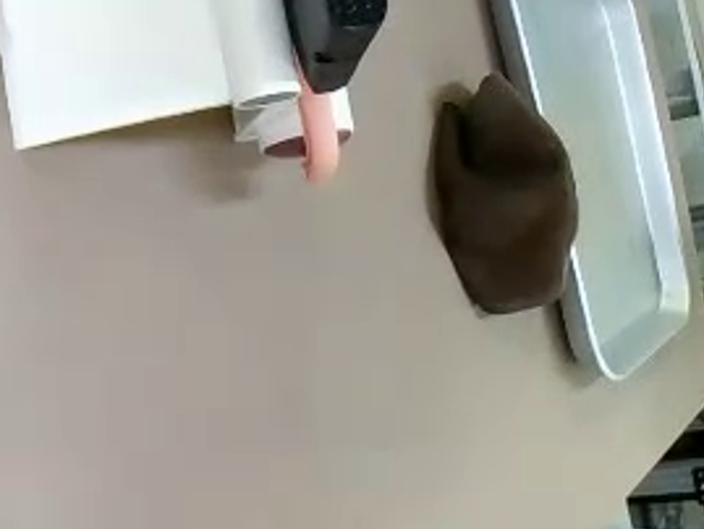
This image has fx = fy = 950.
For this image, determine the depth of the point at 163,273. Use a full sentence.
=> Measured from the camera, the point at 163,273 is 40.3 centimetres away.
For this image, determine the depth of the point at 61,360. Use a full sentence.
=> Measured from the camera, the point at 61,360 is 35.2 centimetres away.
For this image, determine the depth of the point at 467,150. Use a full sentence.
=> Measured from the camera, the point at 467,150 is 61.3 centimetres away.
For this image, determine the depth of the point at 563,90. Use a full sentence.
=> Measured from the camera, the point at 563,90 is 78.5 centimetres away.
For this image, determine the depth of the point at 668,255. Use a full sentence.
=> Measured from the camera, the point at 668,255 is 92.3 centimetres away.
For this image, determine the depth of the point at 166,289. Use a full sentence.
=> Measured from the camera, the point at 166,289 is 40.3 centimetres away.
